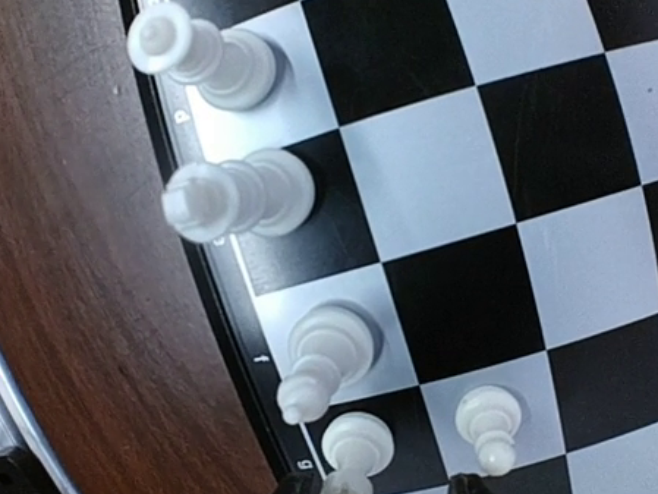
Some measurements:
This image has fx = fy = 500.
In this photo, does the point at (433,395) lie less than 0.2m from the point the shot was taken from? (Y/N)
Y

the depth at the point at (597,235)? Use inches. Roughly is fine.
about 4in

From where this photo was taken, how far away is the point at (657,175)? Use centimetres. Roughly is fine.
about 10cm

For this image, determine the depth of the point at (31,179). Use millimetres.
about 147mm

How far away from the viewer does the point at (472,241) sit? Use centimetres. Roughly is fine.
about 11cm

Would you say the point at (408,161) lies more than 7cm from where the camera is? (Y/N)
Y

